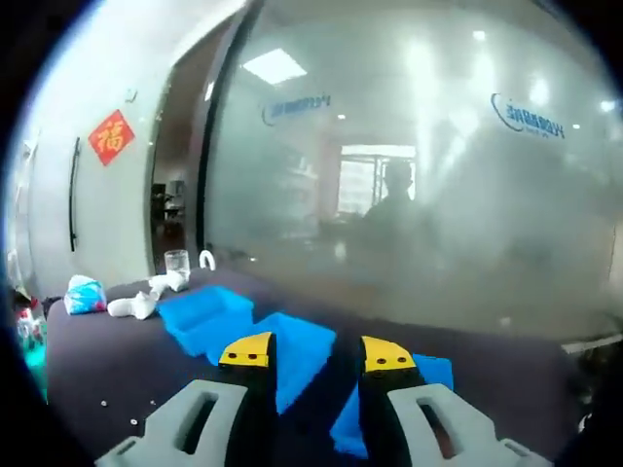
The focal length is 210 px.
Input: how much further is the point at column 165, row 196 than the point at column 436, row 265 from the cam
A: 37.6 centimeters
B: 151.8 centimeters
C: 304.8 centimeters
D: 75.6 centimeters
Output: D
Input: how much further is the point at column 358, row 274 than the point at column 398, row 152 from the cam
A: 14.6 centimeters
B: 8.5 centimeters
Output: B
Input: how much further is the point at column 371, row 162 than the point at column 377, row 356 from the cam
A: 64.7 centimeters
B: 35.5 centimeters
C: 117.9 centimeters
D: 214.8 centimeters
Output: B
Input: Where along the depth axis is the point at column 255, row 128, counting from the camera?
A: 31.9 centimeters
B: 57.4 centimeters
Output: B
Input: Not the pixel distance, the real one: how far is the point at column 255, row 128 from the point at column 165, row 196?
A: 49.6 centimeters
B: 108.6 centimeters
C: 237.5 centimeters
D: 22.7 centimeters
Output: B
